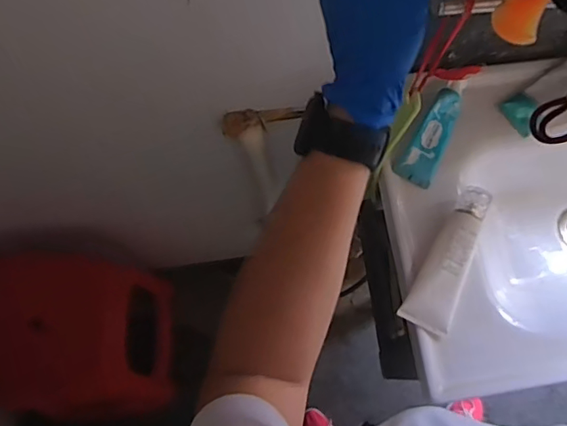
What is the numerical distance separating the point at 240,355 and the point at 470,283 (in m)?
0.343

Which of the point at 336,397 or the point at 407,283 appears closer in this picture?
the point at 407,283

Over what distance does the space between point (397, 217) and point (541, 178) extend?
276 millimetres

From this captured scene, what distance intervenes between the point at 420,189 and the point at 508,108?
160 mm

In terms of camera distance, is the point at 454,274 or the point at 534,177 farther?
the point at 534,177

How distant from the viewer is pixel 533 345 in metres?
0.580

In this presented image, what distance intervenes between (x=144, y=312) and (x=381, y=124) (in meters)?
1.021

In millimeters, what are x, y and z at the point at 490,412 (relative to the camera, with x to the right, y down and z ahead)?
(541, 522, 1325)

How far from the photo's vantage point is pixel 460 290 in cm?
58.1

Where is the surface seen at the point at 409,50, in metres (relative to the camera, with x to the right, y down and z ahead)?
(0.074, -0.094, 0.295)

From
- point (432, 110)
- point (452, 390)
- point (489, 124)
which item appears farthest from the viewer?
point (489, 124)

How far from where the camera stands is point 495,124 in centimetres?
69.1

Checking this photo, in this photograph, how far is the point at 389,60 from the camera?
0.298m

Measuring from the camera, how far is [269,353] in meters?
0.348

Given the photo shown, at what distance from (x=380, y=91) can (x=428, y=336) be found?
0.358 metres

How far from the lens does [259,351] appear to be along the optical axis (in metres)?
0.349

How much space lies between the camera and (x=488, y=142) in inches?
27.14

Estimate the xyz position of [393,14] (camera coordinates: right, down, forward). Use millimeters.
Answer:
(64, -115, 293)

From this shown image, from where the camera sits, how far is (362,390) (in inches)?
52.72

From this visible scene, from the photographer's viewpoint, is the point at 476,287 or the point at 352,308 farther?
the point at 352,308

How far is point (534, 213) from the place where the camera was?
72.2 cm

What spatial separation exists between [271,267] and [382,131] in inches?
4.56

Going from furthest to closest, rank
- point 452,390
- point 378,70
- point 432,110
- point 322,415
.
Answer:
point 322,415, point 432,110, point 452,390, point 378,70
